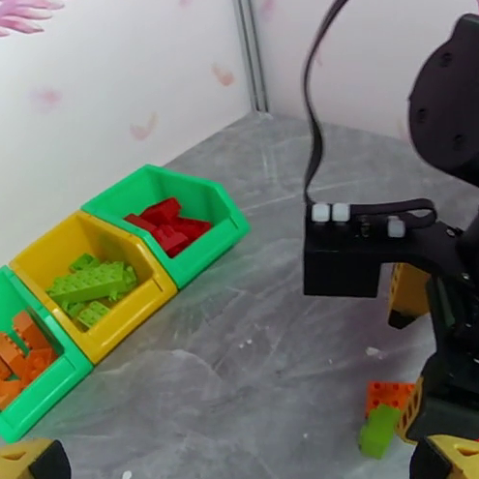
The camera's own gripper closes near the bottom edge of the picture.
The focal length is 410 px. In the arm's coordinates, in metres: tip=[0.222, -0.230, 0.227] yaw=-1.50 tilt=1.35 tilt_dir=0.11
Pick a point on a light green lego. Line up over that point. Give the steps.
Light green lego: at (375, 435)
Where the gripper would land: below the picture
Gap right in the picture ≈ 0.069 m
Gap up in the picture ≈ 0.086 m
Picture right, in the arm's axes = (cos(yaw), sin(yaw)) = (cos(-1.50), sin(-1.50)) = (0.071, -0.997)
Picture up, in the arm's axes = (-sin(yaw), cos(yaw)) = (0.997, 0.071)
Move = gap right × picture right + gap up × picture up = 0.069 × (0.071, -0.997) + 0.086 × (0.997, 0.071) = (0.091, -0.063) m
New position = tip + move = (0.222, -0.230) + (0.091, -0.063) = (0.313, -0.293) m
Distance to move = √(0.091² + (-0.063)²) = 0.111 m
Lined up to begin with (within 0.02 m)? 0.111 ≥ 0.02, so no
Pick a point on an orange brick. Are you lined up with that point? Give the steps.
Orange brick: at (29, 332)
Where the gripper would land: below the picture
Gap right in the picture ≈ -0.260 m
Gap up in the picture ≈ 0.211 m
Picture right, in the arm's axes = (cos(yaw), sin(yaw)) = (cos(-1.50), sin(-1.50)) = (0.071, -0.997)
Picture up, in the arm's axes = (-sin(yaw), cos(yaw)) = (0.997, 0.071)
Move = gap right × picture right + gap up × picture up = -0.260 × (0.071, -0.997) + 0.211 × (0.997, 0.071) = (0.192, 0.274) m
New position = tip + move = (0.222, -0.230) + (0.192, 0.274) = (0.414, 0.044) m
Distance to move = √(0.192² + 0.274²) = 0.335 m
Lined up (within 0.02 m)? 0.335 ≥ 0.02, so no
